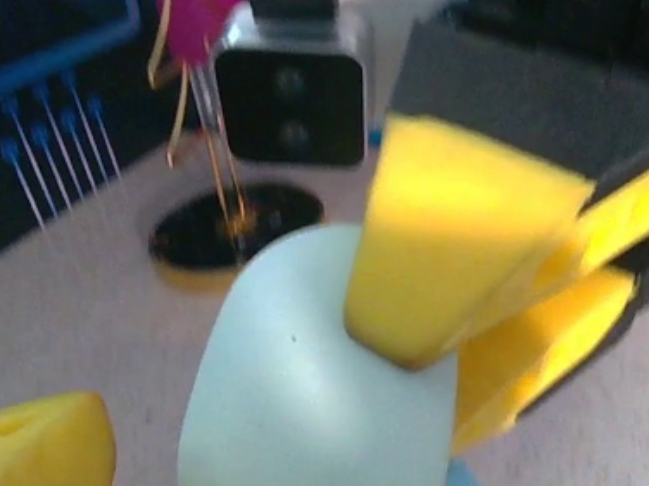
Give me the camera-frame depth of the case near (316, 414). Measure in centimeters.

About 9.8 centimeters from the camera.

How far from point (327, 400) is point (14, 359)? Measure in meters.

Best guess: 0.485 meters.

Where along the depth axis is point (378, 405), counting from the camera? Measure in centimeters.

Somewhere near 9.9 centimeters.

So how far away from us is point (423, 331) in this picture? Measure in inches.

Roughly 3.9 inches from the viewpoint.

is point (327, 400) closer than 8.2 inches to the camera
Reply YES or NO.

YES

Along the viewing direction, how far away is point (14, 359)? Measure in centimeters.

The camera is 52.3 centimeters from point (14, 359).

